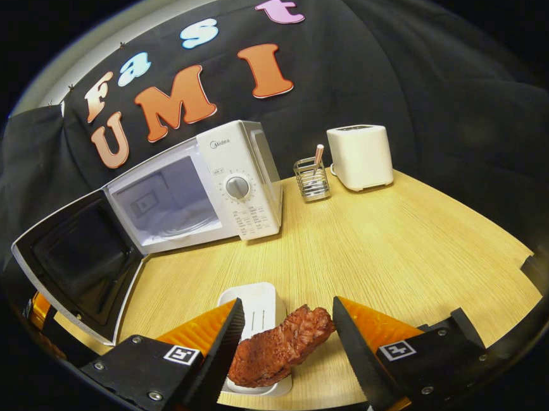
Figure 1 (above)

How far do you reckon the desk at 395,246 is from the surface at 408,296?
around 10.2 cm

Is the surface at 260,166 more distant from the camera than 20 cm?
yes

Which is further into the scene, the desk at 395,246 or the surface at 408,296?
the desk at 395,246

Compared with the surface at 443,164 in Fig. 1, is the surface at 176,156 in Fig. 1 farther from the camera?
no

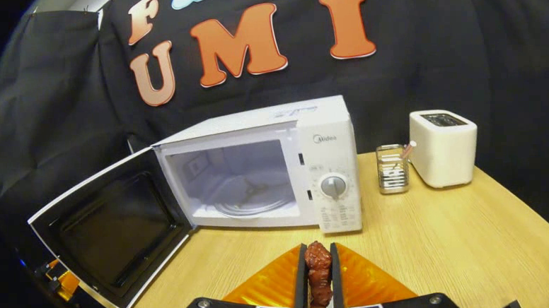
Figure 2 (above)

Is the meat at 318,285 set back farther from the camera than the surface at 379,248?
no

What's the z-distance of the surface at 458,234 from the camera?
around 27.6 cm

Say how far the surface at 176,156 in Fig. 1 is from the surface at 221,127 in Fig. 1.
around 12.0 cm

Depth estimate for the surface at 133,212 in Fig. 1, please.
around 47.0 cm

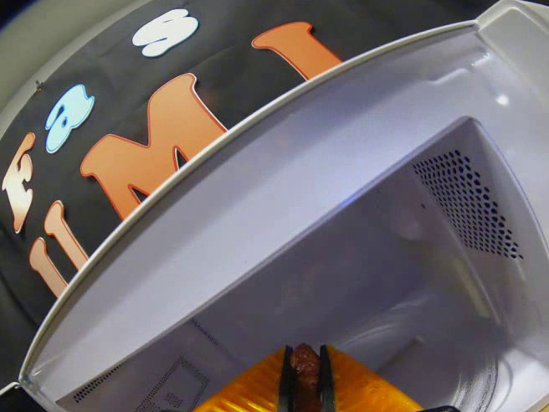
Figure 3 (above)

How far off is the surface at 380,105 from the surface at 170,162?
around 54.1 cm

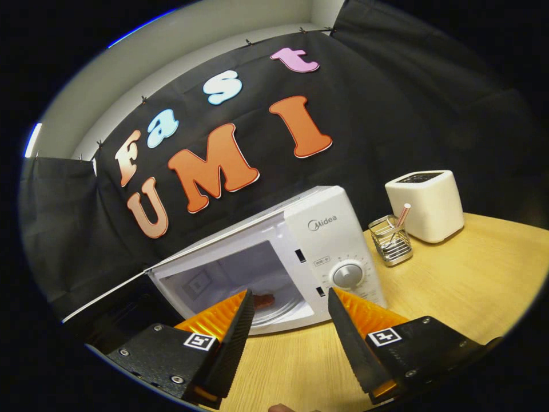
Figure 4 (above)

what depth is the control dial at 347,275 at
around 19.4 cm

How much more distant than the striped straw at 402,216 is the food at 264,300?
around 6.6 cm

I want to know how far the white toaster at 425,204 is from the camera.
around 29.1 cm

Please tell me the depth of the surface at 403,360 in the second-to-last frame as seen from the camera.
around 18.0 cm

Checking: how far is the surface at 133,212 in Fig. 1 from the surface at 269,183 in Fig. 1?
around 39.7 cm

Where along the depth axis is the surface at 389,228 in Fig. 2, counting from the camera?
around 37.2 cm

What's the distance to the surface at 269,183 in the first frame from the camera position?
around 41.8 cm

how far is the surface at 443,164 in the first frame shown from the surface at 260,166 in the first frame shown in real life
around 71.0 cm

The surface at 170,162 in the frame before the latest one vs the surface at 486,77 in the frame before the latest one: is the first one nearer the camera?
no

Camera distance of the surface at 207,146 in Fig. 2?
around 41.9 cm

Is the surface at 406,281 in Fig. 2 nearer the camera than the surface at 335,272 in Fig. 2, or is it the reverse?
the surface at 335,272 in Fig. 2

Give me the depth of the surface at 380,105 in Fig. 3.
around 6.1 cm

